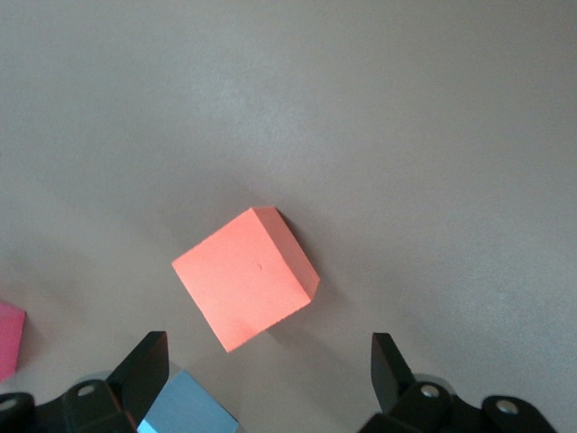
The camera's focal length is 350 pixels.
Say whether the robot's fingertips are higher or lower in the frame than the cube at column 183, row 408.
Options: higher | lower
higher
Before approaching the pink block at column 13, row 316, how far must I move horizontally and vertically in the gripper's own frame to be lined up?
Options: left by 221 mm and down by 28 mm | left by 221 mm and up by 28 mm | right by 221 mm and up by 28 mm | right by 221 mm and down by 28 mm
left by 221 mm and down by 28 mm
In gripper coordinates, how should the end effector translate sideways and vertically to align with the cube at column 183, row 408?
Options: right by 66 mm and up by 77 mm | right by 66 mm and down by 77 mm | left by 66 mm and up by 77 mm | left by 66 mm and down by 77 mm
left by 66 mm and down by 77 mm
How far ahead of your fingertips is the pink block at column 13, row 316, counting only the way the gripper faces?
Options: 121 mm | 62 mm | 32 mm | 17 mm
121 mm
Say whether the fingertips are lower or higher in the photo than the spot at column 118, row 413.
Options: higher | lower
higher
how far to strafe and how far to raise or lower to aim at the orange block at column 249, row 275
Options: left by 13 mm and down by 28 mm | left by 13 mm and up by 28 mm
left by 13 mm and up by 28 mm
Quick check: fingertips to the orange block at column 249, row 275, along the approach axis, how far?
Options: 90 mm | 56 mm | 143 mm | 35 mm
35 mm
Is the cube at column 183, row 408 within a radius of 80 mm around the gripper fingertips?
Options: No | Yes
No
